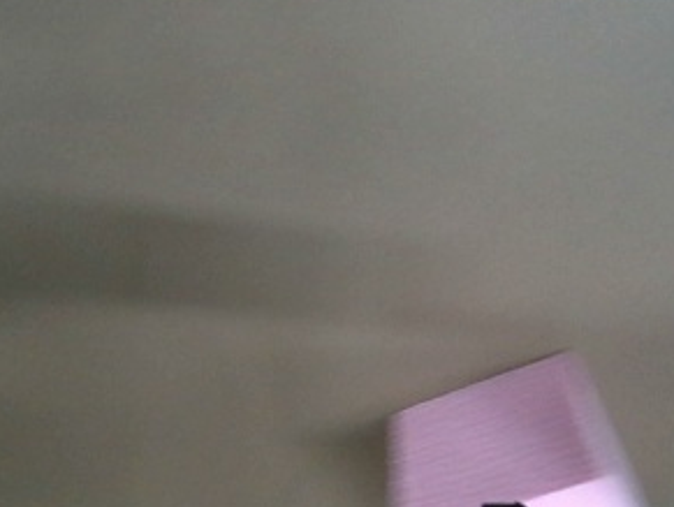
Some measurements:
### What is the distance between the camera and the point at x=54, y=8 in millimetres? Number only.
250

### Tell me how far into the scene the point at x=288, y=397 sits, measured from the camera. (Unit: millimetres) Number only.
302

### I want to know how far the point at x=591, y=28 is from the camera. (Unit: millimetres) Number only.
248

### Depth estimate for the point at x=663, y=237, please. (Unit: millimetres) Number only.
273

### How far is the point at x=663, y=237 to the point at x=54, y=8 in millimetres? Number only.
191

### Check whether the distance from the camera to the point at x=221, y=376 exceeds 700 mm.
No

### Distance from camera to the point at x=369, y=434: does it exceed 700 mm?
No

